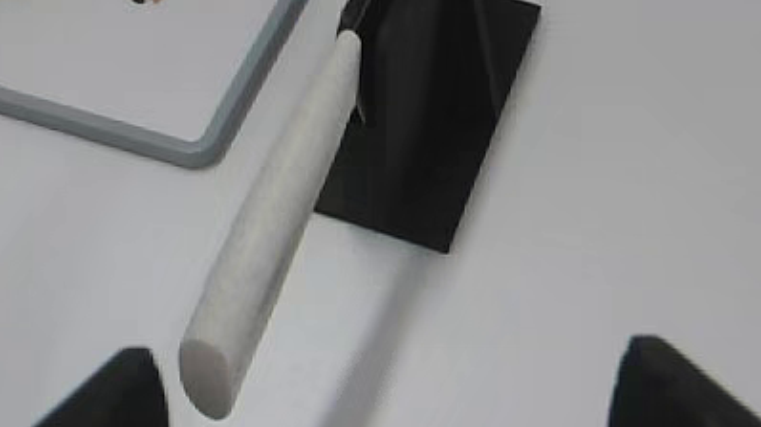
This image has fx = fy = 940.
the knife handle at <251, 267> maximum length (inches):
4.9
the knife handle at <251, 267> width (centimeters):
1.8
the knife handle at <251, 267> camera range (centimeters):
25.8
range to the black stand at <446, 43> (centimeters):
39.8
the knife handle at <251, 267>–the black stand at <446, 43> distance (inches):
7.0
